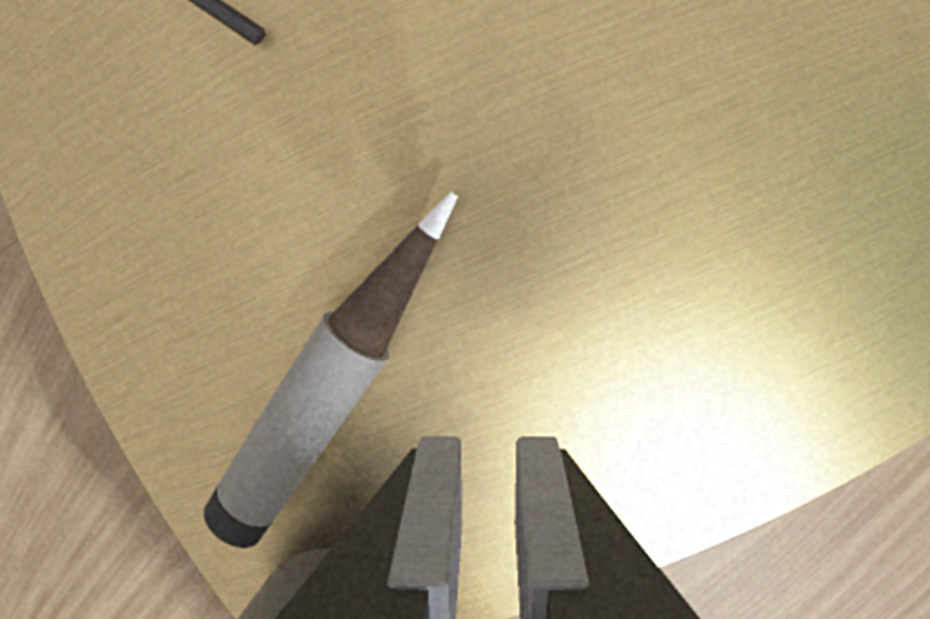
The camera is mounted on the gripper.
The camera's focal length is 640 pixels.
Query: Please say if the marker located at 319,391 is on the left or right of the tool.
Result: left
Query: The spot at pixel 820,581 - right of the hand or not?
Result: yep
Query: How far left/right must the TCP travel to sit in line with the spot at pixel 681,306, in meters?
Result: 0.05 right
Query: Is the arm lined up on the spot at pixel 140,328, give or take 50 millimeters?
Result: nope
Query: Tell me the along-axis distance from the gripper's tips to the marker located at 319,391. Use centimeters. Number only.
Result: 4
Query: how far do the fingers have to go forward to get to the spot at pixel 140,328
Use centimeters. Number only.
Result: 6
